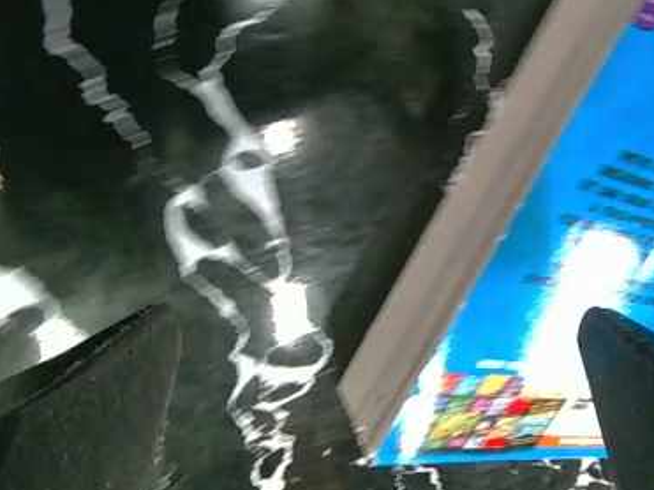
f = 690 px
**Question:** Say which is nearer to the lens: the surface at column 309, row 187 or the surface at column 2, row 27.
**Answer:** The surface at column 2, row 27.

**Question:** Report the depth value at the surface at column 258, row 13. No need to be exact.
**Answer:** 13 centimetres.

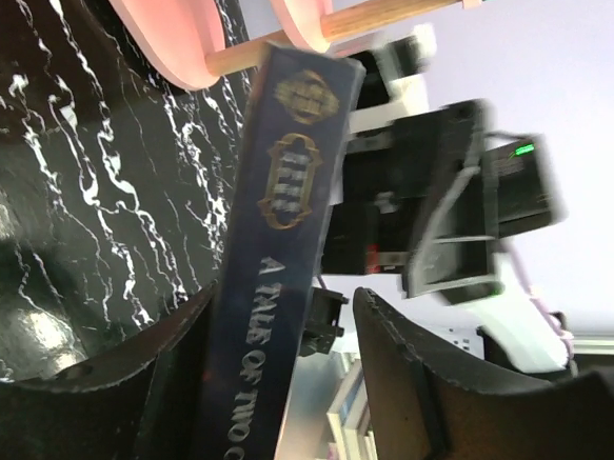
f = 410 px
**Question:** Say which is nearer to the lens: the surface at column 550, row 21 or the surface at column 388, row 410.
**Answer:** The surface at column 388, row 410.

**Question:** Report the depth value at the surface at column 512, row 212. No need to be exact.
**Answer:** 30 centimetres.

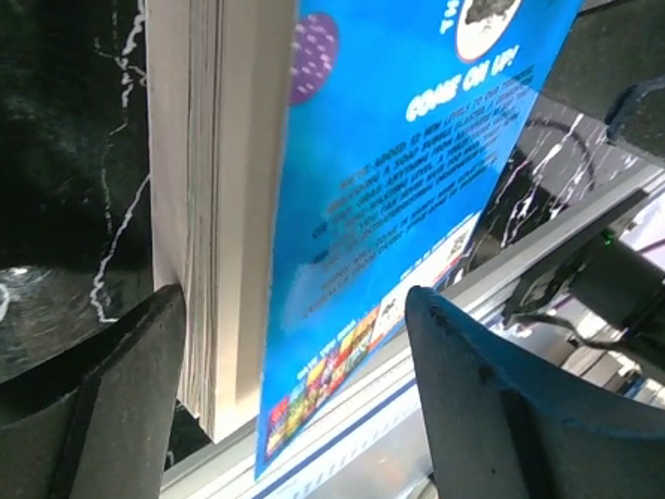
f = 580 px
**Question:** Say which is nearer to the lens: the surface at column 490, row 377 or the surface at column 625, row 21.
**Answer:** The surface at column 490, row 377.

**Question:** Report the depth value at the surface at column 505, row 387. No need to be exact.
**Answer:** 8 centimetres.

